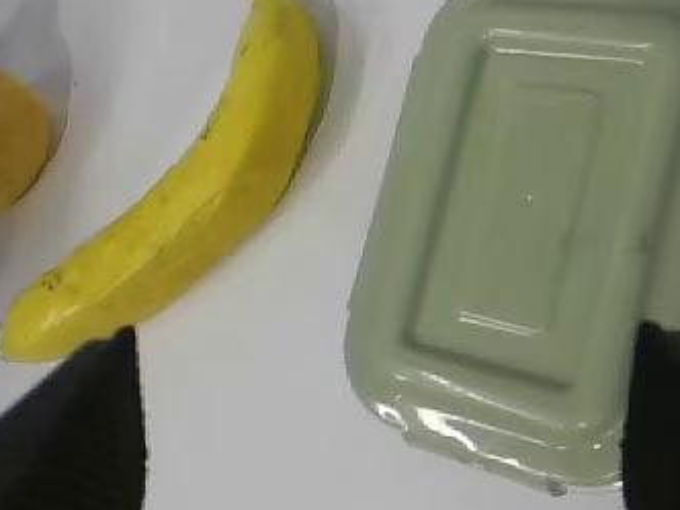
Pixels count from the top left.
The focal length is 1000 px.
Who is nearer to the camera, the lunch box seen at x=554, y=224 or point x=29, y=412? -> The closer one is point x=29, y=412.
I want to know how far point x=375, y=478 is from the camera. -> 14.0 inches from the camera.
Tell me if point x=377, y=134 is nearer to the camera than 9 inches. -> no
